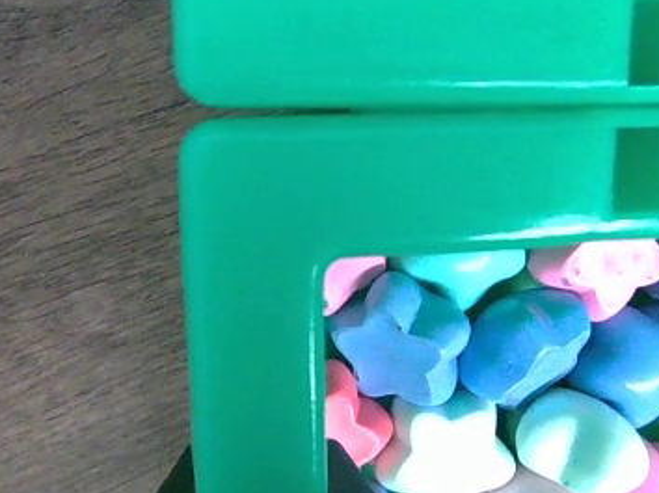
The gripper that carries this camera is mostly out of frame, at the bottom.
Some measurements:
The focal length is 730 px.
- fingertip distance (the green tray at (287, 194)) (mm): 57
